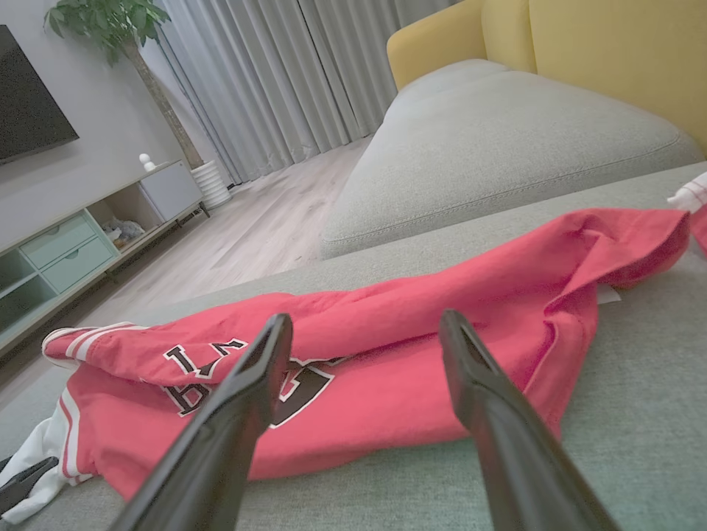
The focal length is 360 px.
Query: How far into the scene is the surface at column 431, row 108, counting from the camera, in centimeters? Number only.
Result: 108.4
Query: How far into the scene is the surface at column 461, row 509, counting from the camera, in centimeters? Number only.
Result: 13.0
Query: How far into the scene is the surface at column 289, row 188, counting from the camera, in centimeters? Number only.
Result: 280.9
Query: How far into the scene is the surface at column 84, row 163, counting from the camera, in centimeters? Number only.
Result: 250.0
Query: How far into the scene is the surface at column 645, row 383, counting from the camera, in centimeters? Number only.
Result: 14.3
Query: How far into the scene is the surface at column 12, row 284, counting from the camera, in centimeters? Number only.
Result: 176.0
